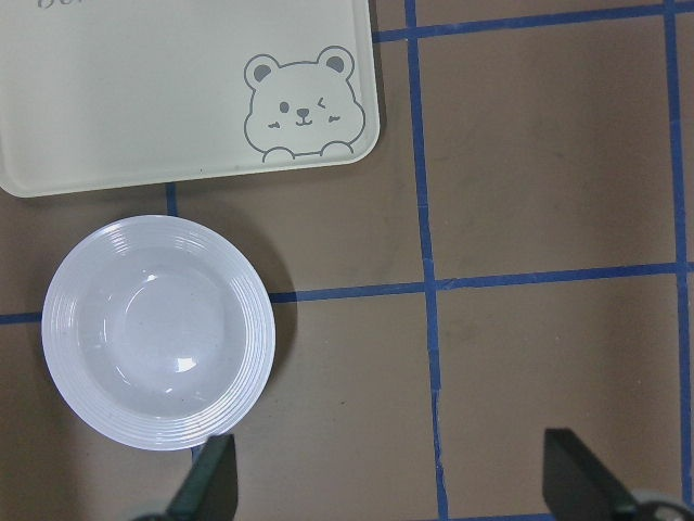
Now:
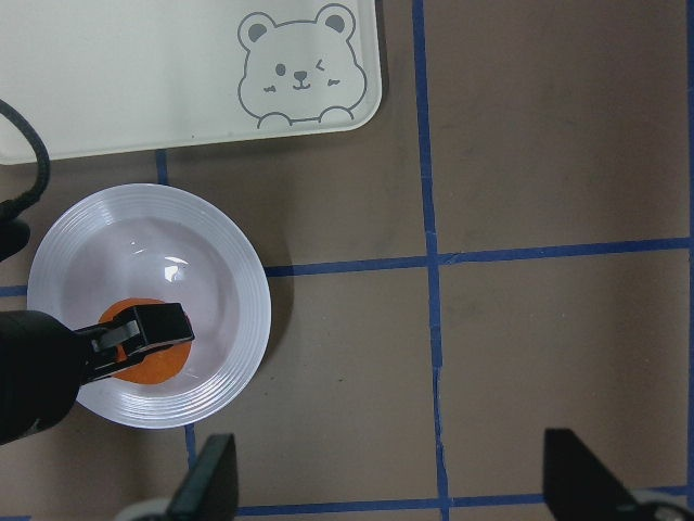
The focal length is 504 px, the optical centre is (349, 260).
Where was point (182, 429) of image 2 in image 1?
[189, 451]
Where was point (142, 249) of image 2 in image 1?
[153, 277]
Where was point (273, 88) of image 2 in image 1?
[277, 124]
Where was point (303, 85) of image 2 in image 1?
[305, 121]
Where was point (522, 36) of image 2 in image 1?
[511, 74]
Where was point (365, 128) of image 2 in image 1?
[364, 161]
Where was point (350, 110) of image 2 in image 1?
[350, 144]
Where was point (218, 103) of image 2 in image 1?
[225, 139]
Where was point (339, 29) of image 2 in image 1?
[339, 69]
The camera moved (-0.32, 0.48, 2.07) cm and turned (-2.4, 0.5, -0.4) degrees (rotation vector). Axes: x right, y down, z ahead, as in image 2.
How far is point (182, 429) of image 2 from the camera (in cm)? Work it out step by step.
In image 1: (189, 451)
Lens distortion: small
With the camera's turn undone = (189, 451) rotated by (2.4, -0.5, 0.4) degrees = (185, 427)
Disparity in x = 185 - 182 = 3 px, too small to triangulate
Depth by eye: about 49.7 cm
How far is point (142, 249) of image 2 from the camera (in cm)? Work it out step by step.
In image 1: (153, 277)
Lens distortion: small
With the camera's turn undone = (153, 277) rotated by (2.4, -0.5, 0.4) degrees = (148, 255)
Disparity in x = 148 - 142 = 6 px, too small to triangulate
Depth by eye: about 46.6 cm
